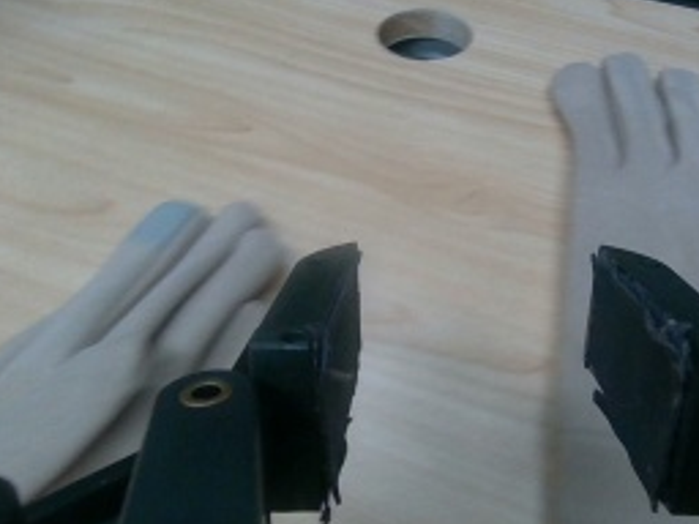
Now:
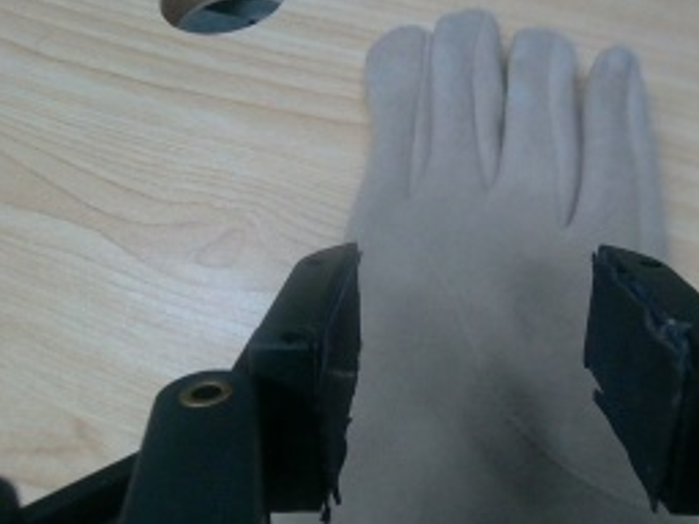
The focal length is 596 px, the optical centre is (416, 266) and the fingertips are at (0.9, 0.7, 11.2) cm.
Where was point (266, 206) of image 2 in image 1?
[496, 176]
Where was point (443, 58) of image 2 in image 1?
[620, 82]
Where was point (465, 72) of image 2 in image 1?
[636, 92]
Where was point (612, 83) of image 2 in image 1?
out of view
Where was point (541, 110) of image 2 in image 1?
[697, 119]
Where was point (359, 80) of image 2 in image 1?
[545, 98]
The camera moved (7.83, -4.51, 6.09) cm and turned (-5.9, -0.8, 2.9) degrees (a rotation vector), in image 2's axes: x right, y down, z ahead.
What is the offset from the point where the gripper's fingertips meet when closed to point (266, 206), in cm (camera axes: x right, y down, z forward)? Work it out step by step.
Match in image 1: (496, 176)
Lens distortion: small
Corrected for the turn = (496, 176) rotated by (5.9, 0.8, -2.9) degrees = (500, 108)
Disparity in x = 500 - 266 = 234 px
Pixels from centre = 500 - 416 = 84 px
Depth = (focal length * move right - pixels from centre * move ahead) / disparity = (596 * 7.83 - 84 * 6.09) / 234 = (4666.68 - 511.56) / 234 = 4155.12 / 234 = 17.8 cm
Right of the camera = (x - centre x) * depth / focal length = (266 - 416) * 17.8 / 596 = -4.5 cm
Down from the camera = (y - centre y) * depth / focal length = (206 - 266) * 17.8 / 596 = -1.8 cm
Offset = (right, down, depth) - fingertips = (-4.5, -1.8, 17.8) - (0.9, 0.7, 11.2) = (-5.4, -2.5, 6.6) cm
Between the fingers? no
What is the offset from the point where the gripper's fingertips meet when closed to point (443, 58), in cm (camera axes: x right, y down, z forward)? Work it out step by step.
Match in image 1: (620, 82)
Lens distortion: small
Corrected for the turn = (620, 82) rotated by (5.9, 0.8, -2.9) degrees = (626, 0)
Disparity in x = 626 - 443 = 183 px
Pixels from centre = 626 - 416 = 210 px
Depth = (focal length * move right - pixels from centre * move ahead) / disparity = (596 * 7.83 - 210 * 6.09) / 183 = (4666.68 - 1278.9) / 183 = 3387.78 / 183 = 18.5 cm
Right of the camera = (x - centre x) * depth / focal length = (443 - 416) * 18.5 / 596 = 0.8 cm
Down from the camera = (y - centre y) * depth / focal length = (58 - 266) * 18.5 / 596 = -6.5 cm
Offset = (right, down, depth) - fingertips = (0.8, -6.5, 18.5) - (0.9, 0.7, 11.2) = (-0.1, -7.2, 7.3) cm
Between the fingers? no
